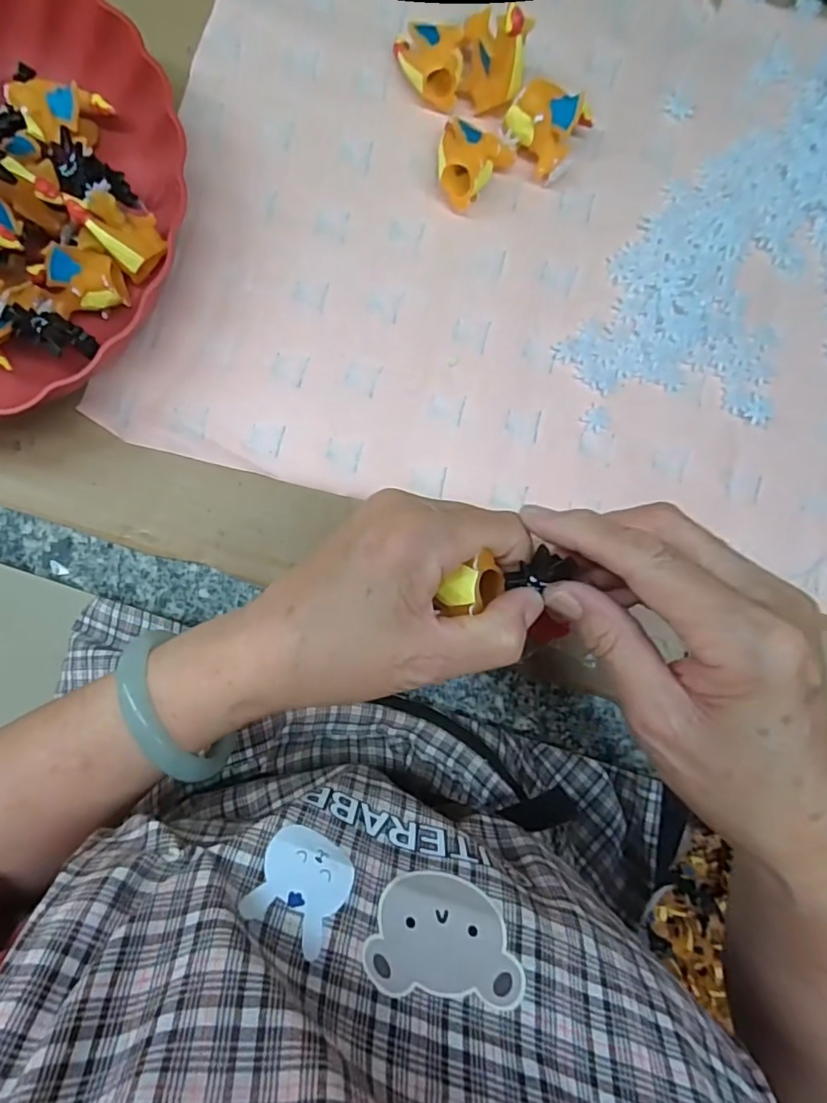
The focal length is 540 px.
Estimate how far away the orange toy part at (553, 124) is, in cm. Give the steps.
Opposite edges: (580, 93), (529, 159)
Actual size ~ 4.6 cm
Size in pixels = sqrt((580 - 529)**2 + (159 - 93)**2) = 83 px
Depth = focal length * actual size / size in pixels = 540 * 4.6 / 83 = 29.9 cm
